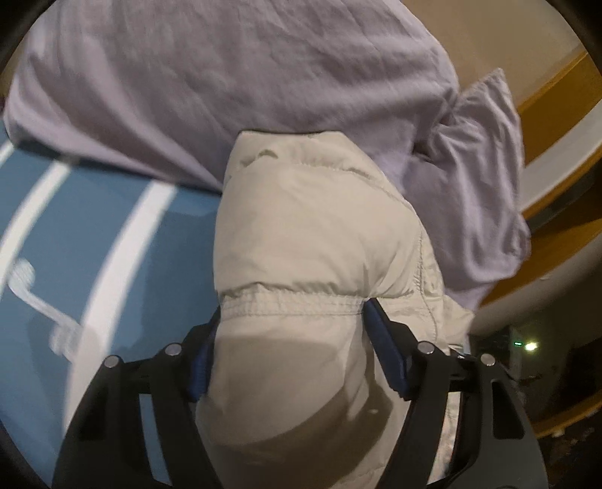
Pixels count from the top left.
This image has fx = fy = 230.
distance from camera to the point at (268, 265) in cm? Roughly is fine. Return JSON.
Answer:
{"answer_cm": 9}
please estimate depth for the point at (191, 161)
I need it in cm. Roughly is fine. Return JSON.
Answer:
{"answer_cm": 20}
What depth would a depth sensor at the camera report for the point at (434, 214) in cm? Roughly is fine. Return JSON.
Answer:
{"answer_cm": 29}
Give me the depth of the point at (233, 236). I need it in cm. Roughly is fine. Return JSON.
Answer:
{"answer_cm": 10}
Can you estimate how far the point at (268, 265) is from the point at (191, 161) in cm? Roughly is fine. Return JSON.
Answer:
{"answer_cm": 17}
